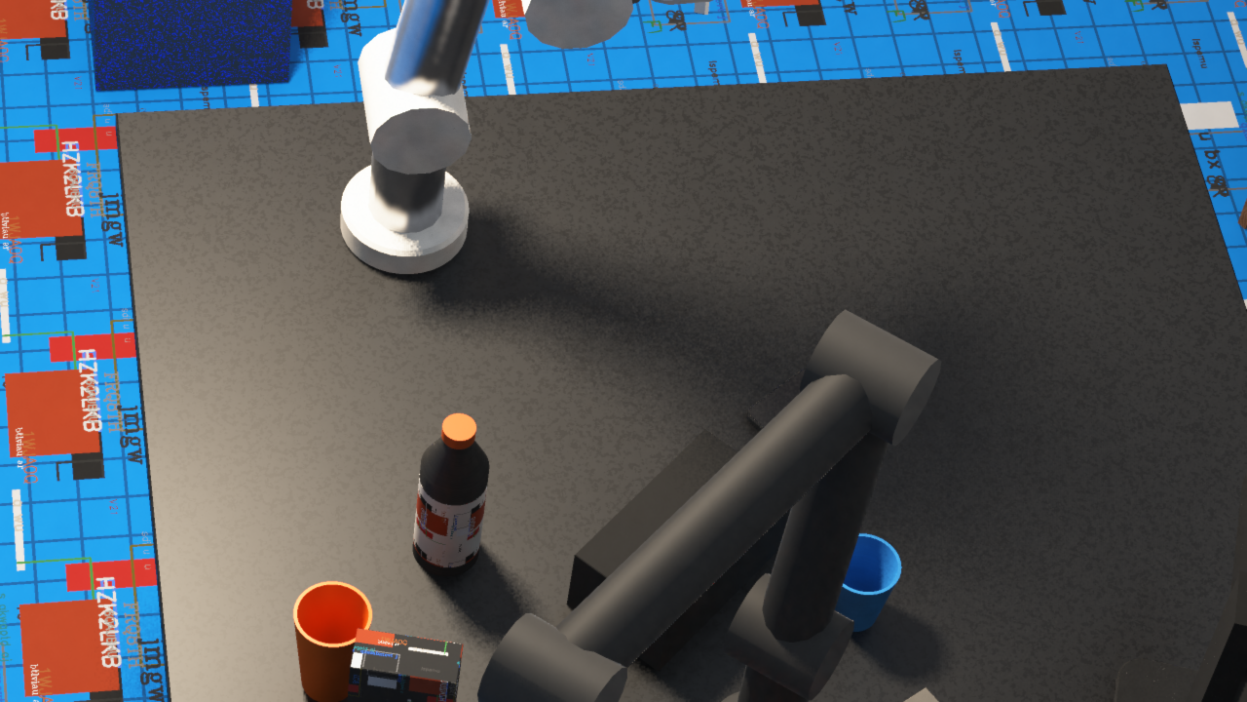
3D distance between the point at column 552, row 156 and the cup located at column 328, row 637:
0.65 metres
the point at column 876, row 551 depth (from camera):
3.32 metres
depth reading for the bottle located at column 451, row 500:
3.23 metres
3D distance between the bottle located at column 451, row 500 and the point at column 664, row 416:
0.31 metres
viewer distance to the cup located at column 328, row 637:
3.23 metres
